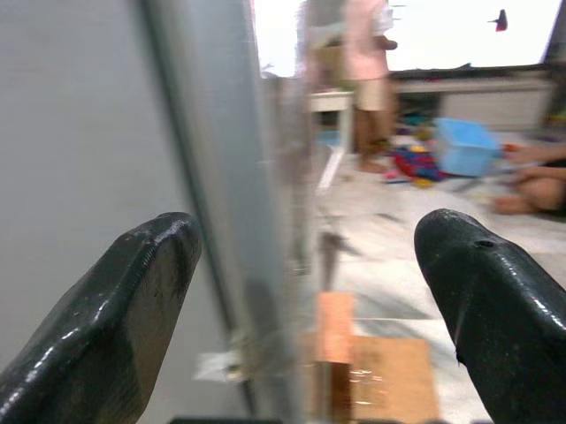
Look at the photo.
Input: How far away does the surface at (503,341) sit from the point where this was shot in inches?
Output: ~2.6 in
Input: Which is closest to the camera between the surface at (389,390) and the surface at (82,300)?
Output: The surface at (82,300)
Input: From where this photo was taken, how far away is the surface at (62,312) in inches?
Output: ~2.4 in
